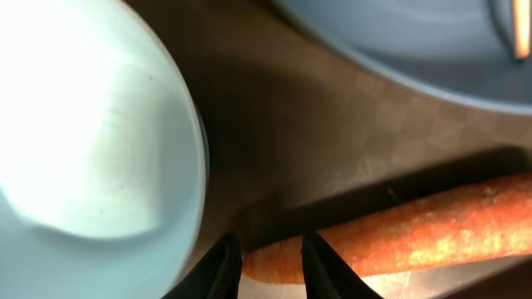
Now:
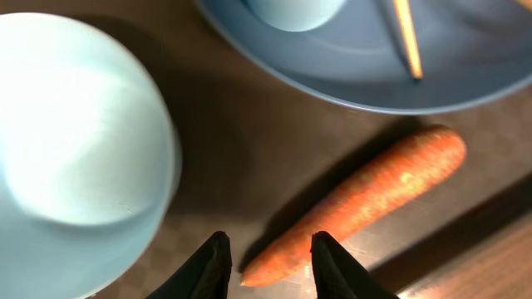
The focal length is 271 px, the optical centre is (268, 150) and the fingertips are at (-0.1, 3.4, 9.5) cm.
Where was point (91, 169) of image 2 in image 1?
[101, 172]
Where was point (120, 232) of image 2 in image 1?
[140, 247]
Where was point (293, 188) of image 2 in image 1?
[331, 191]
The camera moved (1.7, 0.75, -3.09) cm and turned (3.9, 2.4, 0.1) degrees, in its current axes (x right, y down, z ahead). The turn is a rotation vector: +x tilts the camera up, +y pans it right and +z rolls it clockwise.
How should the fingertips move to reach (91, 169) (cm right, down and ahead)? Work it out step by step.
Match in image 1: (101, 172)
Lens distortion: small
Corrected for the turn = (101, 172) rotated by (-3.9, -2.4, -0.1) degrees = (84, 192)
Disparity in y = 192 − 169 = 23 px
Pixels from centre = 192 − 150 = 42 px
Depth = (focal length × move down − pixels from centre × move ahead) / disparity = (271 × 0.75 − 42 × (-3.09)) / 23 = (203.25 − (-129.78)) / 23 = 333.03 / 23 = 14.5 cm
Right of the camera = (x − centre x) × depth / focal length = (91 − 268) × 14.5 / 271 = -9.5 cm
Down from the camera = (y − centre y) × depth / focal length = (169 − 150) × 14.5 / 271 = 1.0 cm
Offset = (right, down, depth) − fingertips = (-9.5, 1.0, 14.5) − (-0.1, 3.4, 9.5) = (-9.4, -2.4, 5.0) cm
Between the fingers? no
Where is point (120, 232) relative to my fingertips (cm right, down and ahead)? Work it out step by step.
Match in image 1: (140, 247)
Lens distortion: small
Corrected for the turn = (140, 247) rotated by (-3.9, -2.4, -0.1) degrees = (122, 271)
Disparity in y = 271 − 232 = 39 px
Pixels from centre = 271 − 150 = 121 px
Depth = (focal length × move down − pixels from centre × move ahead) / disparity = (271 × 0.75 − 121 × (-3.09)) / 39 = (203.25 − (-373.89)) / 39 = 577.14 / 39 = 14.8 cm
Right of the camera = (x − centre x) × depth / focal length = (120 − 268) × 14.8 / 271 = -8.1 cm
Down from the camera = (y − centre y) × depth / focal length = (232 − 150) × 14.8 / 271 = 4.5 cm
Offset = (right, down, depth) − fingertips = (-8.1, 4.5, 14.8) − (-0.1, 3.4, 9.5) = (-8.0, 1.1, 5.3) cm
Between the fingers? no
